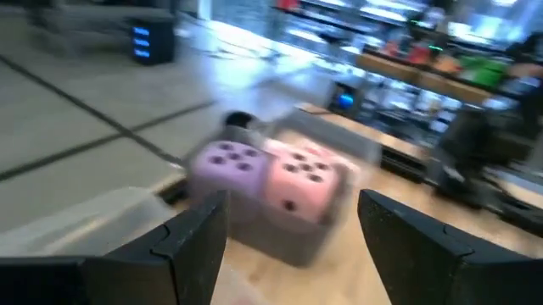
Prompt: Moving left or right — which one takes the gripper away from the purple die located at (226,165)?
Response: Right.

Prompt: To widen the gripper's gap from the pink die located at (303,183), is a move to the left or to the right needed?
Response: Left.

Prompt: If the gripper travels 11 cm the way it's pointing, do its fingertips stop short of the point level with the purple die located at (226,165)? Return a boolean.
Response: True

